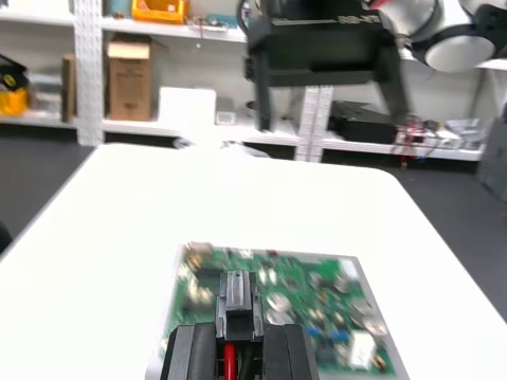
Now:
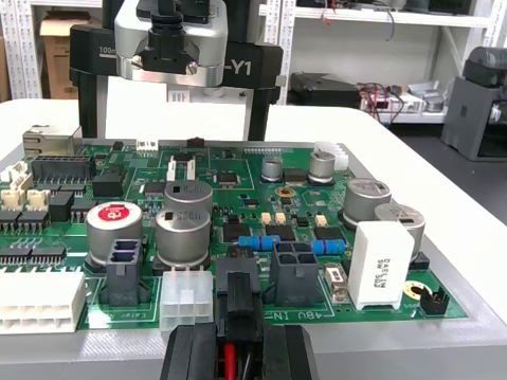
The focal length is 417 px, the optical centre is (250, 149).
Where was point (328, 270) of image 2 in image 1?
[338, 346]
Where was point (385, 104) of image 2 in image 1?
[422, 138]
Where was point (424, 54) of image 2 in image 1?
[466, 90]
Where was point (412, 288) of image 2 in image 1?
[376, 360]
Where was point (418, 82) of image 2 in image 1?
[457, 118]
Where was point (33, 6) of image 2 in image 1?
[103, 30]
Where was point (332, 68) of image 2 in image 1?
[373, 98]
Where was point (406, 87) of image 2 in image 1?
[445, 122]
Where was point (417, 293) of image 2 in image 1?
[378, 364]
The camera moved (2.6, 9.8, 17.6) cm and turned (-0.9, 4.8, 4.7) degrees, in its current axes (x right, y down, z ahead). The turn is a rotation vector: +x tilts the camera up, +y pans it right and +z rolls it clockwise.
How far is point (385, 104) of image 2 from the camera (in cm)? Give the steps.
In image 1: (422, 138)
Lens distortion: small
Without the rotation = (422, 138) rotated by (0.9, -4.8, -4.7) degrees = (381, 120)
Shift in y = 120 − 104 = 16 px
Pixels from centre = 120 − 149 = -29 px
Depth = (focal length × move down − pixels from centre × move ahead) / shift = (417 × 9.8 − (-29) × 17.6) / 16 = (4086.6 − (-510.4)) / 16 = 4597 / 16 = 287.3 cm
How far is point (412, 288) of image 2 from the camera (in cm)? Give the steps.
In image 1: (376, 360)
Lens distortion: small
Without the rotation = (376, 360) rotated by (0.9, -4.8, -4.7) degrees = (354, 338)
Shift in x = 354 − 412 = -58 px
Pixels from centre = 354 − 250 = 104 px
Depth = (focal length × move right − pixels from centre × move ahead) / shift = (417 × 2.6 − 104 × 17.6) / (-58) = (1084.2 − 1830.4) / (-58) = -746.2 / (-58) = 12.9 cm
